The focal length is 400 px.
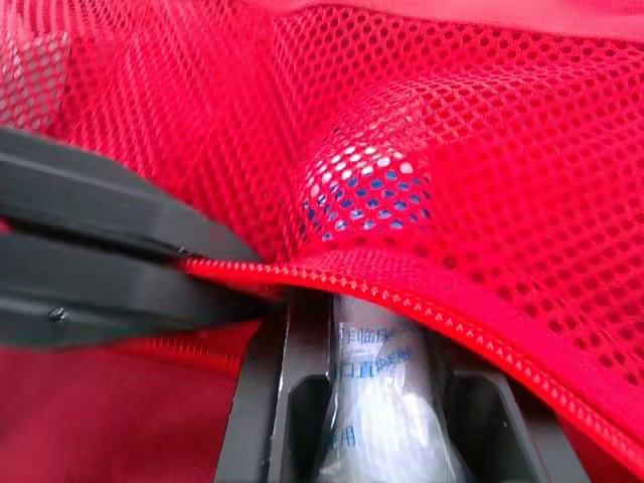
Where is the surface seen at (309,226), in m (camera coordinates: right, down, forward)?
(-0.003, -0.003, 0.095)

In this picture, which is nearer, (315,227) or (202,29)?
(315,227)

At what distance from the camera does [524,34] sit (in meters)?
0.119

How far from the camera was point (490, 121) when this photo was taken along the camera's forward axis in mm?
102

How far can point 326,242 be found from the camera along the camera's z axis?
8.7cm

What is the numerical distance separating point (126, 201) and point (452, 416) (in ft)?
0.206

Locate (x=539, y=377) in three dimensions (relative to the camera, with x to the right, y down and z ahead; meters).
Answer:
(0.032, 0.021, 0.058)

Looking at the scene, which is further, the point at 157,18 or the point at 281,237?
the point at 157,18

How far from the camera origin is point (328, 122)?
0.116m

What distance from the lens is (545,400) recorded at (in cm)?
5.8

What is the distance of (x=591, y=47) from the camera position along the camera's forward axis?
0.116 meters

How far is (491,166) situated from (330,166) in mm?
40

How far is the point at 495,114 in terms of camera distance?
0.103 meters

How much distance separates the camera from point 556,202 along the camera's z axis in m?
0.095

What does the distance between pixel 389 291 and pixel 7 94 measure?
0.502ft

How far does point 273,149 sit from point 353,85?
0.032 meters

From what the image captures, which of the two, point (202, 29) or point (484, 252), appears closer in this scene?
point (484, 252)

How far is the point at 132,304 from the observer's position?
0.192 ft

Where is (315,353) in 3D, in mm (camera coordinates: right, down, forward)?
(-1, 19, 65)

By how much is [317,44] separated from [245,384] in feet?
0.373

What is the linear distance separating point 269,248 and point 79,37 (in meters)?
0.117
